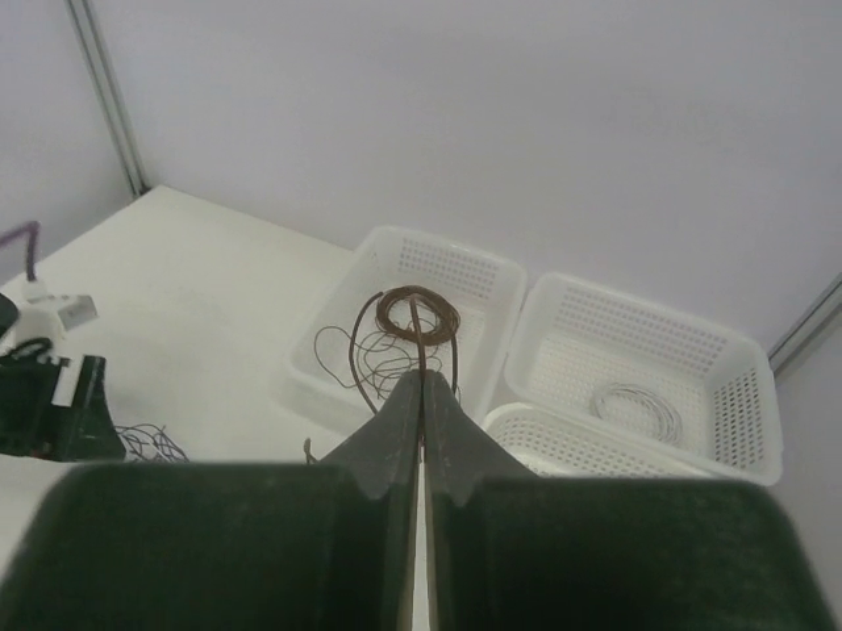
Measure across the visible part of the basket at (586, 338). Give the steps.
Actual span: about 35.9 cm
Opposite edges: (519, 324), (779, 423)
Apparent span = sqrt((779 - 519)^2 + (423 - 324)^2) = 278 px
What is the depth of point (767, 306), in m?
0.73
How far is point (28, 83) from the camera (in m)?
0.81
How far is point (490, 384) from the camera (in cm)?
64.8
